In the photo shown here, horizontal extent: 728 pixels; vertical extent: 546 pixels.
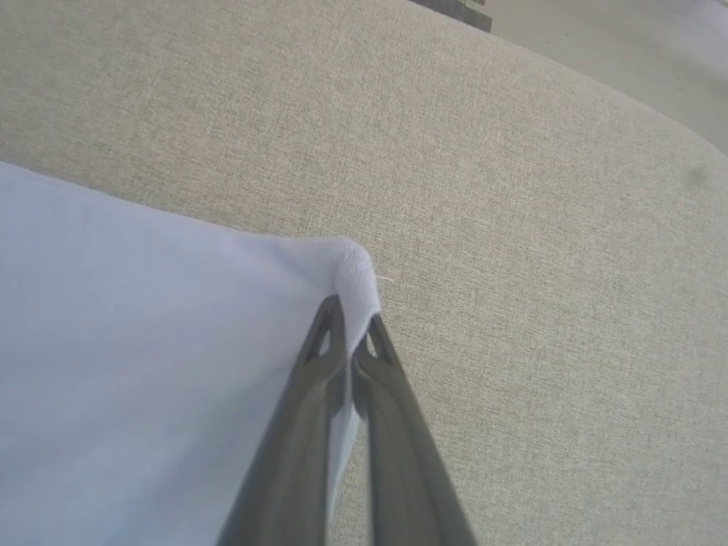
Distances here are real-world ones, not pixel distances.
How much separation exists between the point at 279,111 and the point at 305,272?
92 millimetres

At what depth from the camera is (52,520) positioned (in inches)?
5.02

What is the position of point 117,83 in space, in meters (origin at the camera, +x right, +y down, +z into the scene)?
(-0.122, -0.094, 0.173)

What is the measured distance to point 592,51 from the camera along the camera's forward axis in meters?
0.727

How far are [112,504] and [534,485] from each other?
0.647ft

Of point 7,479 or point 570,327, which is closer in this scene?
point 7,479

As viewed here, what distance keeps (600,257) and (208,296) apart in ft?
0.730

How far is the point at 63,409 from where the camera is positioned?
0.135m

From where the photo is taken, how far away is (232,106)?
0.187 m

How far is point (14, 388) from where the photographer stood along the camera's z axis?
0.433 feet

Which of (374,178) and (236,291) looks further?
(374,178)

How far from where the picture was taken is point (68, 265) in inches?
5.67

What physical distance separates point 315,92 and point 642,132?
0.230 metres

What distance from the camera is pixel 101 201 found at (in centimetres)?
15.3

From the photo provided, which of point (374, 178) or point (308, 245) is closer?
point (308, 245)

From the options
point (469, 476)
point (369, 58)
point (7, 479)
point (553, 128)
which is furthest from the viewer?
point (553, 128)

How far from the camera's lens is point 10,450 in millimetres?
128

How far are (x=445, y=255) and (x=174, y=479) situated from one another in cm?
16.2

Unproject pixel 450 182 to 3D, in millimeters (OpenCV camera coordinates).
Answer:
(48, -51, 213)

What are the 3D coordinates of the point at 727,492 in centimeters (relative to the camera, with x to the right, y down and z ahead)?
(22.8, 13.8, 24.0)

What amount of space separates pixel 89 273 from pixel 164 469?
0.085 m

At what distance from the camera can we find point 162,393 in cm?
14.6

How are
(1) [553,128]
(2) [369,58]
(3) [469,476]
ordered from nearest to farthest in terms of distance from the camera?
(3) [469,476]
(2) [369,58]
(1) [553,128]
